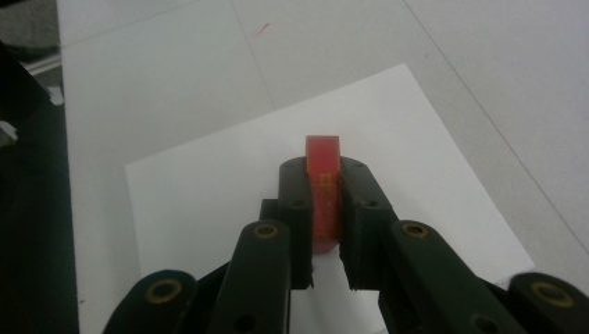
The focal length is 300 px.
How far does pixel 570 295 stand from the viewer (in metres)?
0.054

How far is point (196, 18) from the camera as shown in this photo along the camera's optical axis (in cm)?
18.0

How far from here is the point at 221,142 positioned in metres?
0.148

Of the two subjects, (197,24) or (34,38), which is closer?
(197,24)

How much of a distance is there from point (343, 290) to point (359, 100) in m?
0.088

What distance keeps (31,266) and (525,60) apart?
0.263 meters

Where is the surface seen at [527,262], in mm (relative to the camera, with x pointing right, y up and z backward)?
(91, -37, -116)

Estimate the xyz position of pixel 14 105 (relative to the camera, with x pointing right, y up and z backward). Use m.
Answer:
(-0.258, 0.057, -0.278)

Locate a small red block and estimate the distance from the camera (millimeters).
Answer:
[322,188], 94 millimeters

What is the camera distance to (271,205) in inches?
3.36

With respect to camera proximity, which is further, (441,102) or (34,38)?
(34,38)

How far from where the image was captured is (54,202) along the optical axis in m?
0.170

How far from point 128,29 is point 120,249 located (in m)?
0.131

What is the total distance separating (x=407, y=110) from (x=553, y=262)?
84 mm

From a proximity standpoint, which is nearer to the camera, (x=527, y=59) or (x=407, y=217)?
(x=407, y=217)

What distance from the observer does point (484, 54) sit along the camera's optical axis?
0.153 m

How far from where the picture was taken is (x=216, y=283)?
0.066m

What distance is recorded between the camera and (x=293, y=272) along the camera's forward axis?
0.259 ft
